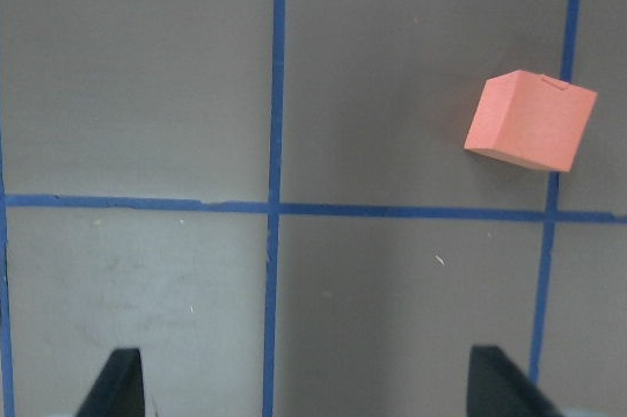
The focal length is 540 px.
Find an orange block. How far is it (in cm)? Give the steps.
Pixel: (530, 119)
Opposite edges: (479, 103), (580, 137)
Apparent span = √((580 − 479)² + (137 − 103)²) = 107 px
True span ≈ 8.1 cm
Depth = focal length × true span / apparent span = 540 × 8.1 / 107 = 40.9 cm
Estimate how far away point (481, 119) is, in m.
0.445
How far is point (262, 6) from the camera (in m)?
0.448
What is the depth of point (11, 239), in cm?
47.9
